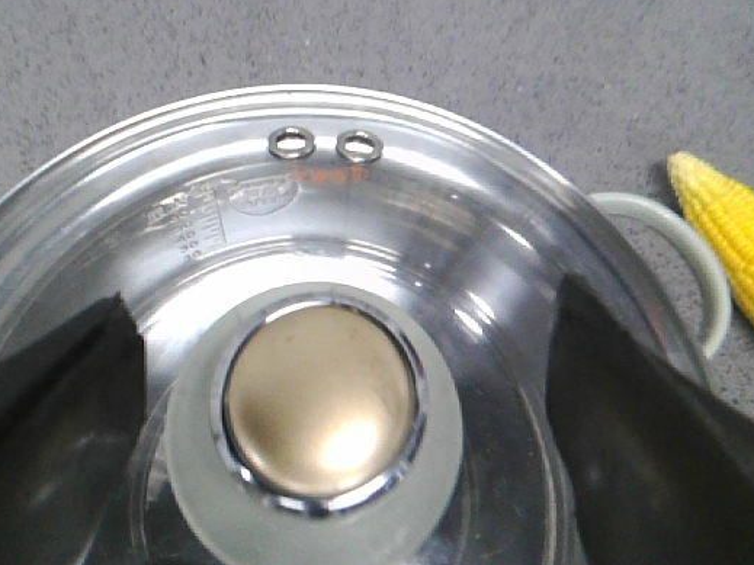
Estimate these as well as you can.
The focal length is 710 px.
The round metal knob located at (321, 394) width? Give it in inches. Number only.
1.5
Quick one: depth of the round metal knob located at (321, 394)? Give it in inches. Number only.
5.7
